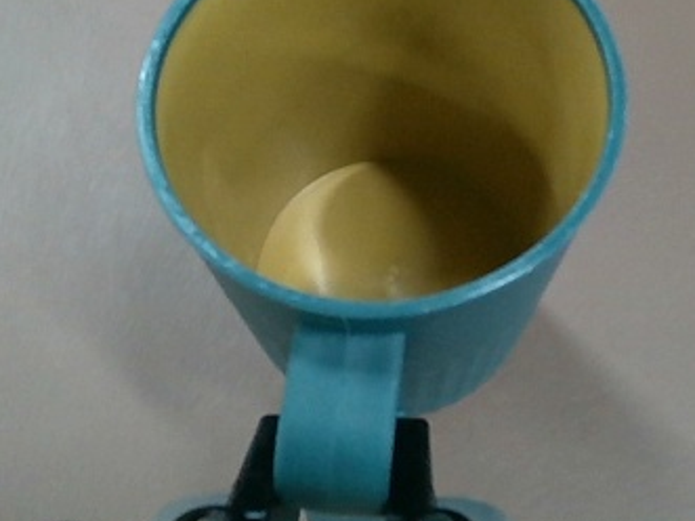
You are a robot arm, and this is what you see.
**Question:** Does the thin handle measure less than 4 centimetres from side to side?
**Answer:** Yes

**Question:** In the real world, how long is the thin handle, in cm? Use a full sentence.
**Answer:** Taking its longest dimension, the thin handle measures about 2.8 centimetres.

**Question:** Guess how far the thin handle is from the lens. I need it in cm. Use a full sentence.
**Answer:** The camera sees the thin handle at a depth of 12.4 centimetres.

